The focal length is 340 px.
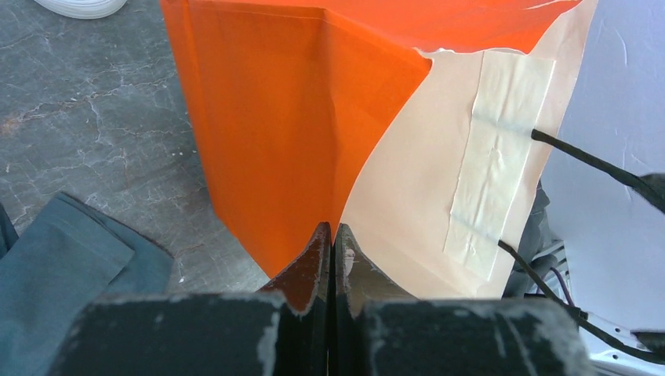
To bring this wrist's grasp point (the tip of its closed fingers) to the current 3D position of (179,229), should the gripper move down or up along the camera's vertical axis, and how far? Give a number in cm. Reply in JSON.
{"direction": "down", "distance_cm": 2.4}

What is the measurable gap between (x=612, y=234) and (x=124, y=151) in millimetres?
854

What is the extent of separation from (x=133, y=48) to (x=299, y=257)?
34.7 cm

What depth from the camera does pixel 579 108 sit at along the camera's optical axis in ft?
2.249

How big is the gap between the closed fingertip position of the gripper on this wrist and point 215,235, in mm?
259

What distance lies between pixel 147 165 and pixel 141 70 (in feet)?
0.319

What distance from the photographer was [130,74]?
33.7cm

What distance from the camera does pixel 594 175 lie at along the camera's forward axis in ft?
2.257

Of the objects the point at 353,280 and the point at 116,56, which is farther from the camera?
the point at 116,56

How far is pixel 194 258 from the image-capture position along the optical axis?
0.357 meters

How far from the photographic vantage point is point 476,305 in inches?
1.30

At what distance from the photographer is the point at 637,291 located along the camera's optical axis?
2.186ft

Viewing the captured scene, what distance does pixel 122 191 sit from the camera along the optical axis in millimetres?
327

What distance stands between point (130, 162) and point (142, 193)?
3.3cm

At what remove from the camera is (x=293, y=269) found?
95 millimetres

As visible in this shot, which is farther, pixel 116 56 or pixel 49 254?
pixel 116 56

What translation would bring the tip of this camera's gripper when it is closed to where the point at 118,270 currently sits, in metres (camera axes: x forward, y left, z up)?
(0.161, 0.200, -0.057)

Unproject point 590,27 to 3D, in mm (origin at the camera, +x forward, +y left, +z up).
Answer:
(645, -486, 310)

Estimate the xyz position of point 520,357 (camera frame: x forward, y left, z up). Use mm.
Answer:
(30, -16, -15)

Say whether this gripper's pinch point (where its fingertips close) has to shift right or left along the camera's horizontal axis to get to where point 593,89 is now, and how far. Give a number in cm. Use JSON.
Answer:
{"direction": "right", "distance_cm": 50.4}

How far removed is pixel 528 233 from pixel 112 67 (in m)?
0.656

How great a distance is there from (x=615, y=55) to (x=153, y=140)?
78.2 centimetres

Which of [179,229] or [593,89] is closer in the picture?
[179,229]

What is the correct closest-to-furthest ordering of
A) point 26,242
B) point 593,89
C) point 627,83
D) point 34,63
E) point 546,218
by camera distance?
point 26,242
point 34,63
point 627,83
point 593,89
point 546,218

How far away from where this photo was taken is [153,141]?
34.4 centimetres

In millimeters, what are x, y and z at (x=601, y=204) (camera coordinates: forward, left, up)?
(686, -540, -31)

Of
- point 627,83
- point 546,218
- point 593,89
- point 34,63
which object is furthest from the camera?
point 546,218
